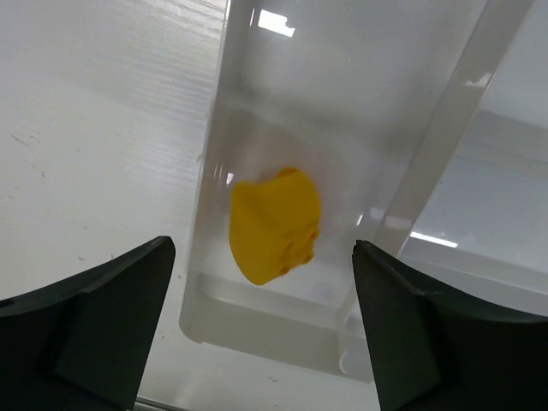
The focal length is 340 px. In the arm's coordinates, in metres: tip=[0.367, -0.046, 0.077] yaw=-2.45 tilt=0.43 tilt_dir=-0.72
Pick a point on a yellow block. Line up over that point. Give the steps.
Yellow block: at (275, 213)
Going straight down, the gripper lands at: (265, 222)
Error right in the picture ≈ 0.005 m
Error up in the picture ≈ 0.003 m
Picture right, in the arm's axes = (cos(yaw), sin(yaw)) = (cos(-2.45), sin(-2.45)) = (-0.770, -0.638)
Picture up, in the arm's axes = (-sin(yaw), cos(yaw)) = (0.638, -0.770)
Move = error right × picture right + error up × picture up = 0.005 × (-0.770, -0.638) + 0.003 × (0.638, -0.770) = (-0.002, -0.005) m
New position = tip + move = (0.367, -0.046) + (-0.002, -0.005) = (0.365, -0.051) m
Distance to move = √((-0.002)² + (-0.005)²) = 0.005 m
Lined up already (within 0.02 m)? 0.005 < 0.02, so yes
